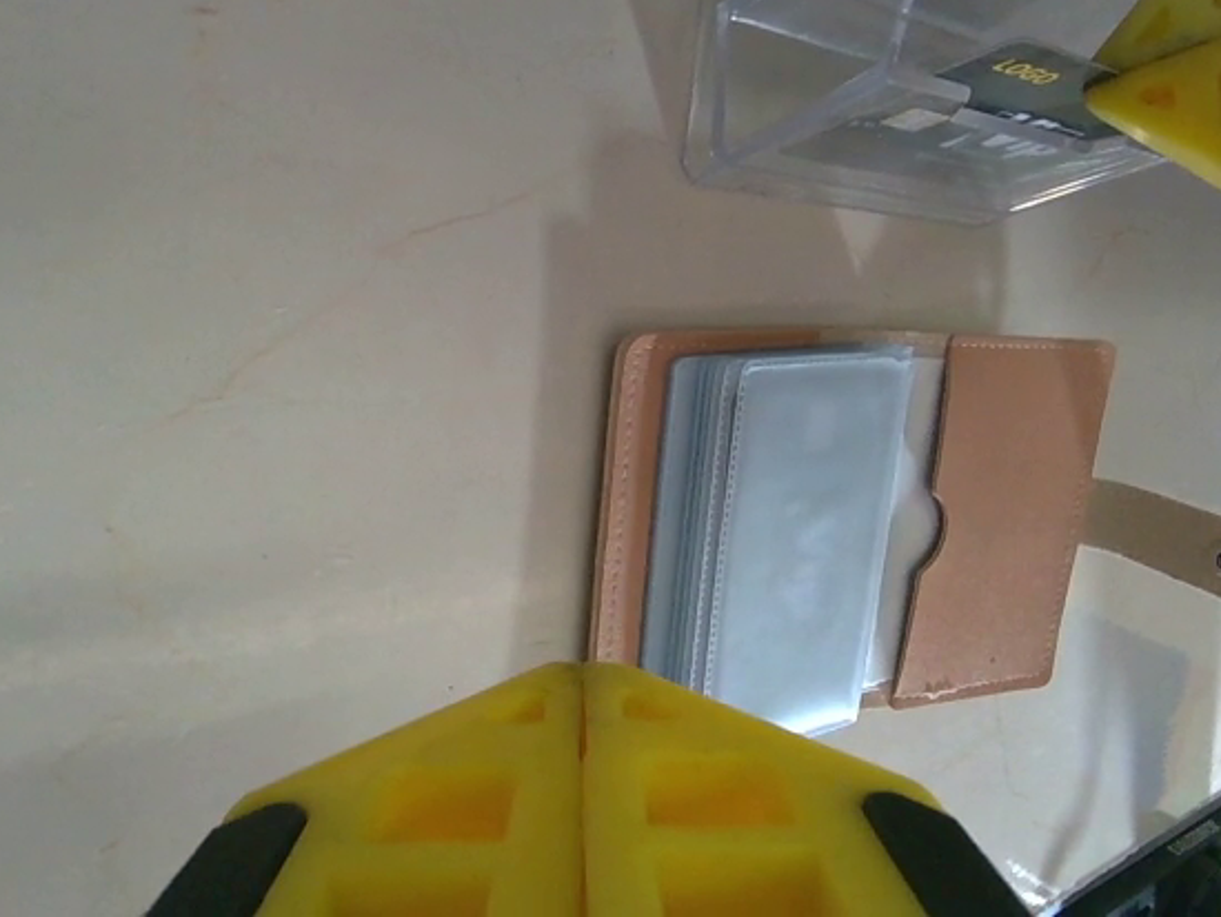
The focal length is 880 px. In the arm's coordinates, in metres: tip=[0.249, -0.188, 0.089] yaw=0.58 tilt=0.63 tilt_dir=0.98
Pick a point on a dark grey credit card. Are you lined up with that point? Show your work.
Dark grey credit card: pixel (1013, 81)
Where the gripper would land if it went straight down: (350, 511)
Gap right in the picture ≈ 0.117 m
Gap up in the picture ≈ 0.073 m
Picture right, in the arm's axes = (cos(yaw), sin(yaw)) = (cos(0.58), sin(0.58)) = (0.836, 0.548)
Picture up, in the arm's axes = (-sin(yaw), cos(yaw)) = (-0.548, 0.836)
Move = gap right × picture right + gap up × picture up = 0.117 × (0.836, 0.548) + 0.073 × (-0.548, 0.836) = (0.058, 0.125) m
Goal = tip + move = (0.249, -0.188) + (0.058, 0.125) = (0.307, -0.063) m
Distance to move = √(0.058² + 0.125²) = 0.138 m
Lined up (within 0.02 m)? 0.138 ≥ 0.02, so no
